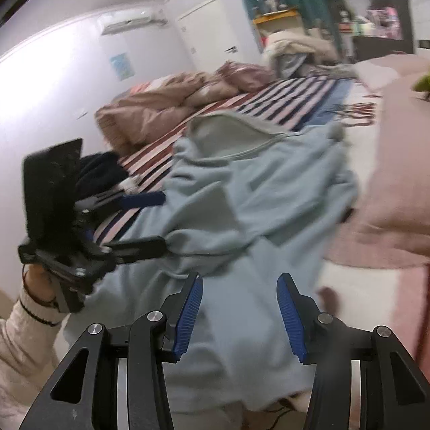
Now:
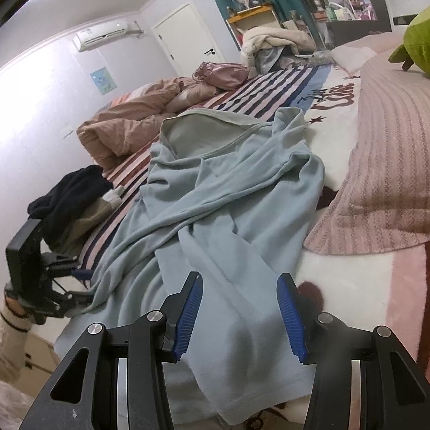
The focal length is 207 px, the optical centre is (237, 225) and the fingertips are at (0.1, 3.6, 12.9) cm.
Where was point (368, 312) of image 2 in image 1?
[376, 317]
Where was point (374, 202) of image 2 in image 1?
[388, 224]
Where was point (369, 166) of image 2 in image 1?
[387, 192]
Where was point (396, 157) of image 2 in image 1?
[411, 187]
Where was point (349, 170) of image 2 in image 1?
[369, 192]
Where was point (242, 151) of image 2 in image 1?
[267, 158]
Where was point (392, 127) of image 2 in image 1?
[410, 159]
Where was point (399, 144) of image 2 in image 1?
[415, 177]
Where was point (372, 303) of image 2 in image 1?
[380, 309]
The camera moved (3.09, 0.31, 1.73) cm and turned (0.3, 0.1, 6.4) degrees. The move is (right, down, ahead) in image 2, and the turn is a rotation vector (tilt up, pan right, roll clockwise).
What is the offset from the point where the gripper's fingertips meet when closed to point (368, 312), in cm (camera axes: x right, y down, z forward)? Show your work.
In image 1: (376, 317)
Lens distortion: too large to triangulate
Estimated depth ≈ 11.2 cm
Right of the camera ≈ 9.0 cm
Down from the camera ≈ 6.0 cm
Offset = (right, down, depth) − fingertips = (9.0, 6.0, 11.2) − (0.1, 3.6, 12.9) = (8.9, 2.4, -1.7) cm
Is that point where the fingertips would close? no
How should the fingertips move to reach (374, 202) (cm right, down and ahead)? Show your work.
In image 1: (388, 224)
Lens distortion: too large to triangulate
Estimated depth ≈ 14.2 cm
Right of the camera ≈ 11.2 cm
Down from the camera ≈ -1.9 cm
Offset = (right, down, depth) − fingertips = (11.2, -1.9, 14.2) − (0.1, 3.6, 12.9) = (11.1, -5.5, 1.3) cm
Is that point where the fingertips would close? no
